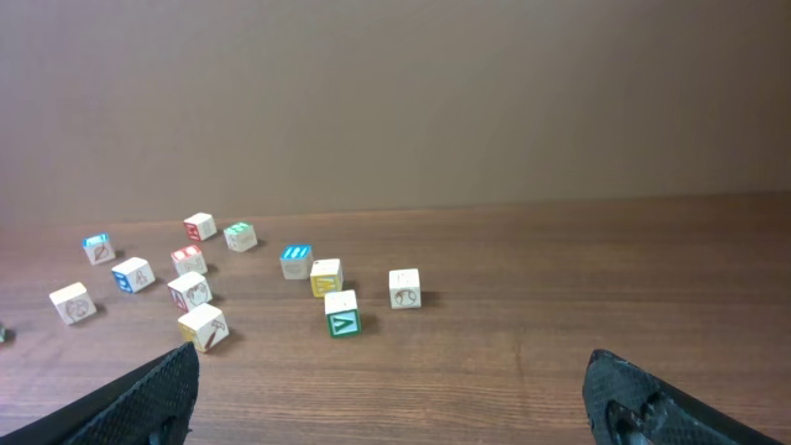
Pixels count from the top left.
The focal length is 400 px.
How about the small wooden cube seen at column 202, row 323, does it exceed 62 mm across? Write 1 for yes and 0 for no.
0
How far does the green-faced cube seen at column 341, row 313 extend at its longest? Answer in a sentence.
Tip to tip, the green-faced cube seen at column 341, row 313 measures about 41 mm.
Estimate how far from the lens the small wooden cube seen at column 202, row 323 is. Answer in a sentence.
In this image, the depth of the small wooden cube seen at column 202, row 323 is roughly 368 mm.
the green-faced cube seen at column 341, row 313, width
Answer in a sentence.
The physical width of the green-faced cube seen at column 341, row 313 comes out to 28 mm.
